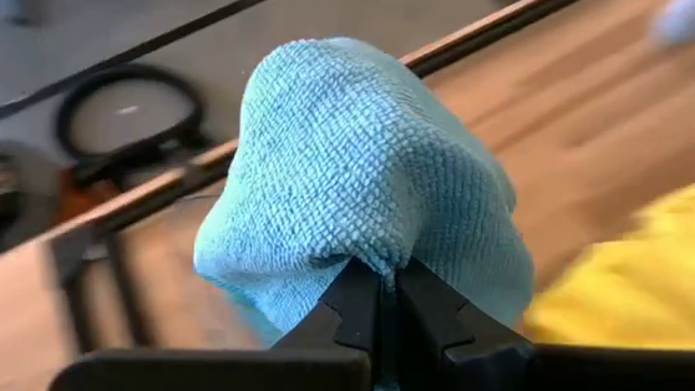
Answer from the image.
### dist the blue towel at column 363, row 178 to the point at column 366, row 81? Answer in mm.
~31 mm

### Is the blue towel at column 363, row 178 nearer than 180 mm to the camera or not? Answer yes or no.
yes

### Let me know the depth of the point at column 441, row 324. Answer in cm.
~6.6 cm

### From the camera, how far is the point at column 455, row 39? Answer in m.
~0.537 m

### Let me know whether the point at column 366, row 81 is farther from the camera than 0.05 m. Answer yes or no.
yes

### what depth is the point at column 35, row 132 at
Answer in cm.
~166.1 cm

